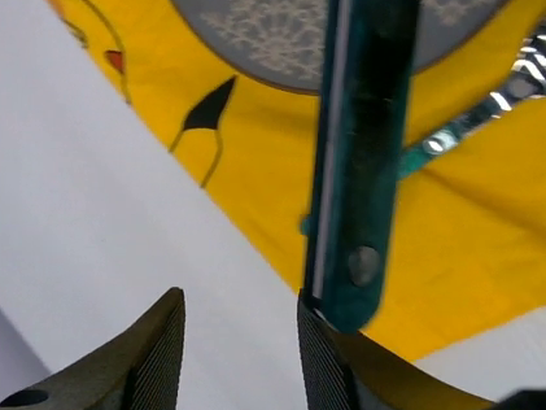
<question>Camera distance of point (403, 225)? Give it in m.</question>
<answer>0.299 m.</answer>
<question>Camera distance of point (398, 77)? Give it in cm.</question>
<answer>7.7 cm.</answer>
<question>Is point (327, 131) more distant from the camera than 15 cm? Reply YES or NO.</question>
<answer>NO.</answer>
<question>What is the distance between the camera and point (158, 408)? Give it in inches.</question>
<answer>3.9 in.</answer>
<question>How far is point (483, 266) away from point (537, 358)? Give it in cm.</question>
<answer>7.0 cm.</answer>
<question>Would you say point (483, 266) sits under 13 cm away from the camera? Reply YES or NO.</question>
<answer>NO.</answer>
